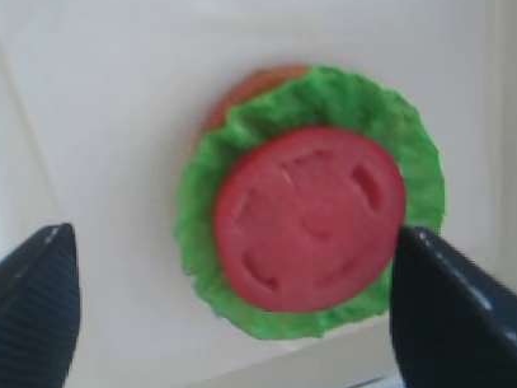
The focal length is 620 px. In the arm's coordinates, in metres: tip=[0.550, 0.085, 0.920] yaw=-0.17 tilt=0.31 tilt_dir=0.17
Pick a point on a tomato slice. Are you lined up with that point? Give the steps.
Tomato slice: at (311, 205)
Spot straight below the gripper: (133, 93)
Error right in the image ≈ 0.064 m
Error up in the image ≈ -0.045 m
Image right, in the arm's axes = (cos(yaw), sin(yaw)) = (cos(-0.17), sin(-0.17)) = (0.986, -0.169)
Image up, in the arm's axes = (-sin(yaw), cos(yaw)) = (0.169, 0.986)
Move = error right * image right + error up * image up = 0.064 * (0.986, -0.169) + (-0.045) * (0.169, 0.986) = (0.055, -0.055) m
New position = tip + move = (0.550, 0.085) + (0.055, -0.055) = (0.605, 0.030) m
Distance to move = sqrt(0.055^2 + (-0.055)^2) = 0.078 m
Lined up (within 0.02 m)? 0.078 >= 0.02, so no
